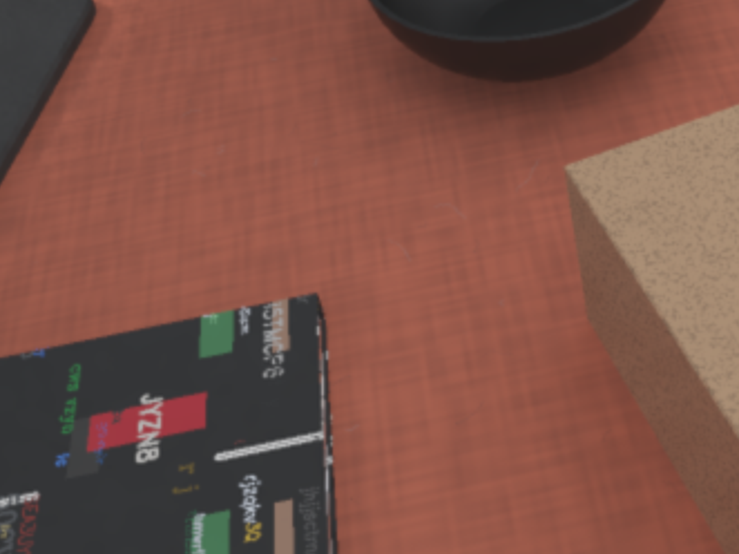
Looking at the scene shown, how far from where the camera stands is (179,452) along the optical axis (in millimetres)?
482

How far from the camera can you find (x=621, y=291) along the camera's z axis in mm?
431

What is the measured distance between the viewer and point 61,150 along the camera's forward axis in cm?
65.0

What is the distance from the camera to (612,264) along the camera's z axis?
1.409ft

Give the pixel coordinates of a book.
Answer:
(21, 537)
